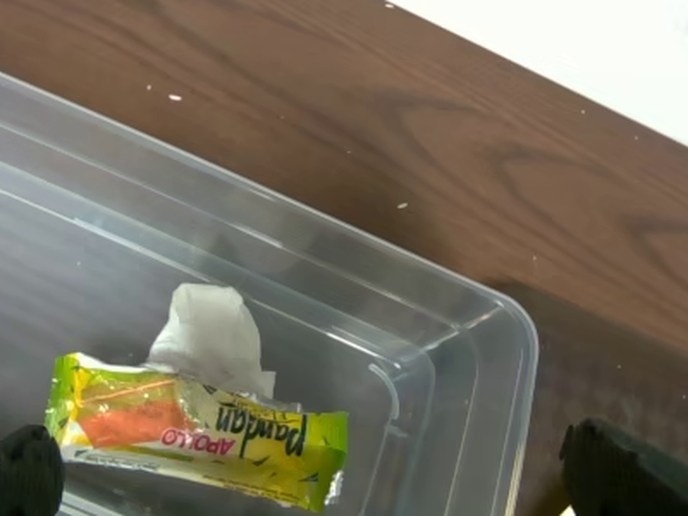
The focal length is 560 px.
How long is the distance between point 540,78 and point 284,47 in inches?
8.23

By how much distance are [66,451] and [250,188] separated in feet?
0.473

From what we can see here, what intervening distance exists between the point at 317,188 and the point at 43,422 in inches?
7.97

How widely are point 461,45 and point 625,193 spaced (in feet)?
0.555

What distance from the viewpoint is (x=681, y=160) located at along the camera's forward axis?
0.461 m

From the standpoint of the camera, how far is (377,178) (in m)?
0.373

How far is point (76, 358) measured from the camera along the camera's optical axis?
0.249m

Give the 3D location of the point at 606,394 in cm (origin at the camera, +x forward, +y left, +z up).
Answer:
(35.0, -15.9, -8.4)

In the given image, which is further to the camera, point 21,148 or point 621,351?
point 621,351

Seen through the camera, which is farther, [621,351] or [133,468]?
[621,351]

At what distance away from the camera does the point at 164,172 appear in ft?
0.774

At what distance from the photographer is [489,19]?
43.7cm

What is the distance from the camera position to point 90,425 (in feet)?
0.791

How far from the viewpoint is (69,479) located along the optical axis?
253mm

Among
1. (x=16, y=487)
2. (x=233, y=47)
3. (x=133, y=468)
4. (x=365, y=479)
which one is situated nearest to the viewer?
(x=16, y=487)

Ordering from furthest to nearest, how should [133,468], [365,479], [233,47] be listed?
[233,47], [365,479], [133,468]

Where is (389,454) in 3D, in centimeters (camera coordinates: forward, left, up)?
(29.8, -2.4, -10.4)

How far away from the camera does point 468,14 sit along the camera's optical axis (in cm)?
44.0

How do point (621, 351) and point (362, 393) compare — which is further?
point (621, 351)

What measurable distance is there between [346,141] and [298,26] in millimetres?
105

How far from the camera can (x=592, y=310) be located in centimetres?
37.4

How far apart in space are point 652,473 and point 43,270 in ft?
0.962

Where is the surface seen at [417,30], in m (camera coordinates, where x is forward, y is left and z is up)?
(0.444, -0.057, 0.180)
